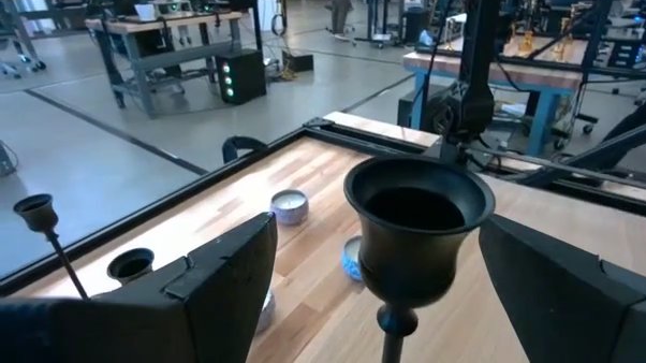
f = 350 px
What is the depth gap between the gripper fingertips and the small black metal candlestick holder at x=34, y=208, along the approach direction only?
8.1 inches forward.
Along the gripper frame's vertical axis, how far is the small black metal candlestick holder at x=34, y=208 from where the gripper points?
You'd move 3.6 inches down.
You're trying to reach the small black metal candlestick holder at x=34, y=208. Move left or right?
Left, judging by the image.
